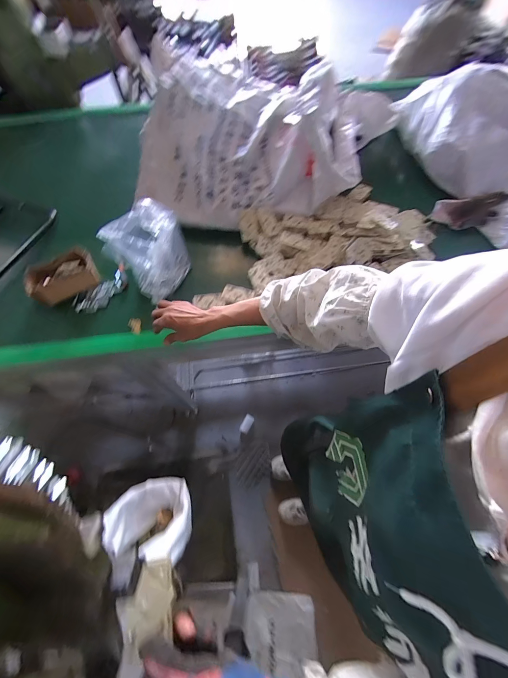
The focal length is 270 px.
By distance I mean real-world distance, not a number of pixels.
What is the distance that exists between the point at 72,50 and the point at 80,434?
5.637 feet

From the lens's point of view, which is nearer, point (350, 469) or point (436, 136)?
point (350, 469)

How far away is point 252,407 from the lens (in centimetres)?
137.7

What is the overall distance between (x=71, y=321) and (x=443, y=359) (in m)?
1.06

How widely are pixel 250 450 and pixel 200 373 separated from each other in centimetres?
43.2

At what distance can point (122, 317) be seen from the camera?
96.2 cm

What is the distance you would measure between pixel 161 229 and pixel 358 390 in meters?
1.17

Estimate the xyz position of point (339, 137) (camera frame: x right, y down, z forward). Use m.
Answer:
(0.250, -0.589, 0.803)

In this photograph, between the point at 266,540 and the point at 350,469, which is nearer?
the point at 350,469

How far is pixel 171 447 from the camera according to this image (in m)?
1.27

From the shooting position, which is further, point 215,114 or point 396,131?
point 396,131

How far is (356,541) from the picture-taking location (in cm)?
30.3

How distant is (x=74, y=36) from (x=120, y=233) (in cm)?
133.9

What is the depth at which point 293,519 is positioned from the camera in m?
1.15

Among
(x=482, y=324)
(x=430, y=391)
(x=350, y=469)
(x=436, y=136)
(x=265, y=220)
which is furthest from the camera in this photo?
(x=436, y=136)

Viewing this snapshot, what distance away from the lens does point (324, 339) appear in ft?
1.35

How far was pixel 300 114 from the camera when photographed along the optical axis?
29.29 inches

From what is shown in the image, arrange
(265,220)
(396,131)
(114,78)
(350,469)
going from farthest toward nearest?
(114,78) > (396,131) > (265,220) > (350,469)

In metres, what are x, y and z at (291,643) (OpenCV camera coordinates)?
(0.143, 1.159, 1.045)

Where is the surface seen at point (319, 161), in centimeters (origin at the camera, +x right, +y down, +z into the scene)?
(17.2, -46.6, 72.0)

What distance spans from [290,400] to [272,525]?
56.7cm

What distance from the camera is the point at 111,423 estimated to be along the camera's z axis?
129.9cm

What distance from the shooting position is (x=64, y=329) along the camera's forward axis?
0.94 metres
